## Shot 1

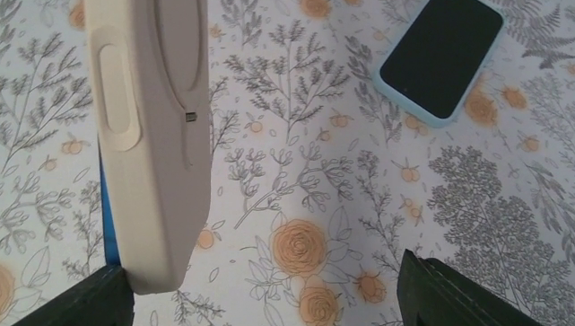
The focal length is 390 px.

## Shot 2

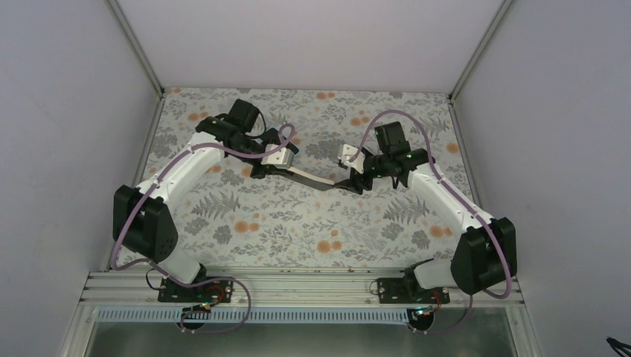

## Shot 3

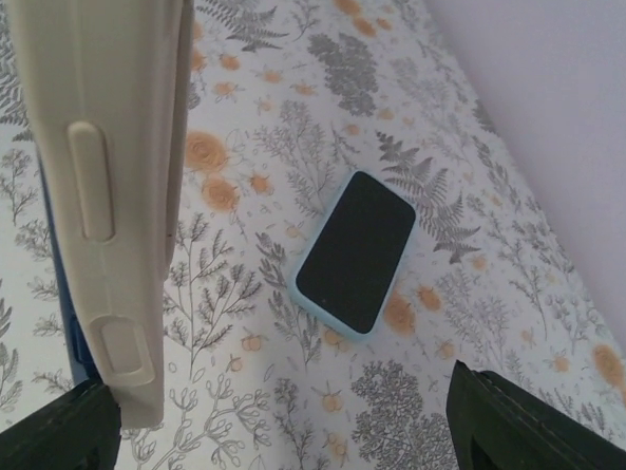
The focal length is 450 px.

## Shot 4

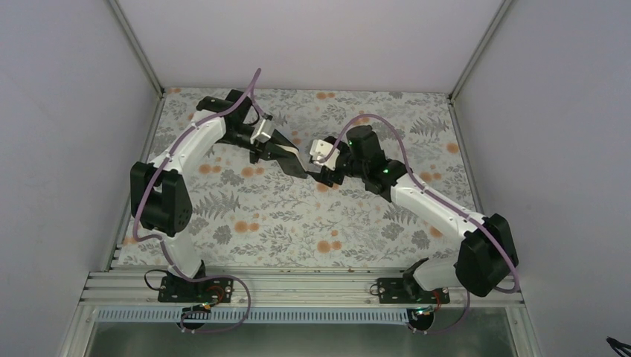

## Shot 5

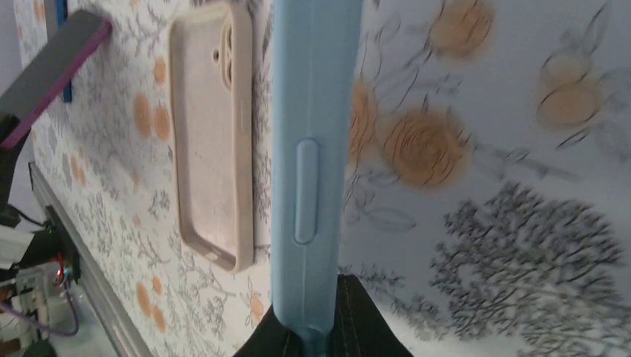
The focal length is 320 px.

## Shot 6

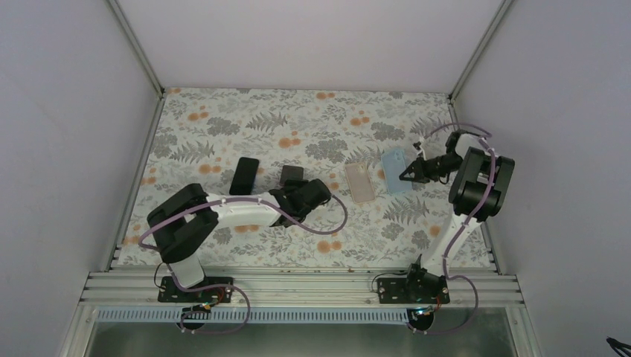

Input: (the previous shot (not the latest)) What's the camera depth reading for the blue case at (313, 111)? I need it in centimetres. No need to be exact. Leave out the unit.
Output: 6
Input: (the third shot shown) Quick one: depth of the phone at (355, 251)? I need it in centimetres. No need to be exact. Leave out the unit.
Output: 37
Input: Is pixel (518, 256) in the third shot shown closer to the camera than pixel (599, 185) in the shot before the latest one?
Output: No.
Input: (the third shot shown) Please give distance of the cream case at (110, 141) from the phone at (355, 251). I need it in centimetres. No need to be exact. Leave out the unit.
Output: 32
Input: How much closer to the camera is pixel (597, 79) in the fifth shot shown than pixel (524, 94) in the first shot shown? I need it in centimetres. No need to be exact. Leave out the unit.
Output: 28
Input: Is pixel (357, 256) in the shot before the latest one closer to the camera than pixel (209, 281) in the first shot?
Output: Yes.
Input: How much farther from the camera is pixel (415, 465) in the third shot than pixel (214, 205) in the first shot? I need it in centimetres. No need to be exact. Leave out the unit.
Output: 5
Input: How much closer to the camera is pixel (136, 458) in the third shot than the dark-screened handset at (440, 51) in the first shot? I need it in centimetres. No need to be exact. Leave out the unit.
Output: 10
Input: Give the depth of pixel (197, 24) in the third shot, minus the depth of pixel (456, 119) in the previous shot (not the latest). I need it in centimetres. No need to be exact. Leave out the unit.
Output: 33
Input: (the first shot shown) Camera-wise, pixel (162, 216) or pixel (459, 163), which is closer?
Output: pixel (162, 216)
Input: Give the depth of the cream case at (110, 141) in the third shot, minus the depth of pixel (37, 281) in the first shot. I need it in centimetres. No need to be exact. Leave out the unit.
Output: -18
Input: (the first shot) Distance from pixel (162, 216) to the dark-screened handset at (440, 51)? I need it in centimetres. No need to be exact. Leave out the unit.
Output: 32
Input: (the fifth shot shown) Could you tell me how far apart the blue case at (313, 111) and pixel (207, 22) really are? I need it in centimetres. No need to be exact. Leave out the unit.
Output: 17
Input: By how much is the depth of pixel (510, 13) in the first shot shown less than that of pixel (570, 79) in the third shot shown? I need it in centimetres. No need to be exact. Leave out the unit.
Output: 12
